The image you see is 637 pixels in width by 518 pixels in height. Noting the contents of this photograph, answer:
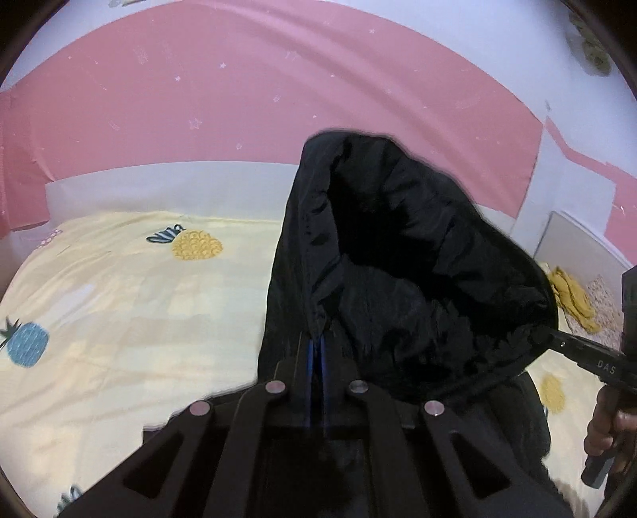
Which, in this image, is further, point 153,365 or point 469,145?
point 469,145

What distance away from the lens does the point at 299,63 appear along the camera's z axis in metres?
0.406

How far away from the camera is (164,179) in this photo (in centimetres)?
49.6

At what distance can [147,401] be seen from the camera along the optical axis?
21.7cm

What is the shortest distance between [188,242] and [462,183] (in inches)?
31.65

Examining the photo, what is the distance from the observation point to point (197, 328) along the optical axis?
33.5cm

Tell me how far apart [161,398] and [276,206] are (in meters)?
0.507

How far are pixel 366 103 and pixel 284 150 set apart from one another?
23.7 centimetres

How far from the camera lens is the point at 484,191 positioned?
0.686 metres

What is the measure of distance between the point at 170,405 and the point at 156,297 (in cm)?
20.0

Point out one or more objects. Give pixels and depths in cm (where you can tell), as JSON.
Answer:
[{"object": "black garment", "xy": [398, 279]}, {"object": "bed", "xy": [119, 311], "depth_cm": 30.5}]

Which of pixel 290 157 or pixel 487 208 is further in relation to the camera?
pixel 487 208

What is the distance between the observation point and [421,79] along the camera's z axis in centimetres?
45.6

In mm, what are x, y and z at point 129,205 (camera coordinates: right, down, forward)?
(-504, -184, 501)

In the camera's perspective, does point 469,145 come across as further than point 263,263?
Yes

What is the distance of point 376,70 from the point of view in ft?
1.429

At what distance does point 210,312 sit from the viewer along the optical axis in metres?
0.368

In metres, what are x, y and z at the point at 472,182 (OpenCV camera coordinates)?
(0.518, -0.305, 0.660)
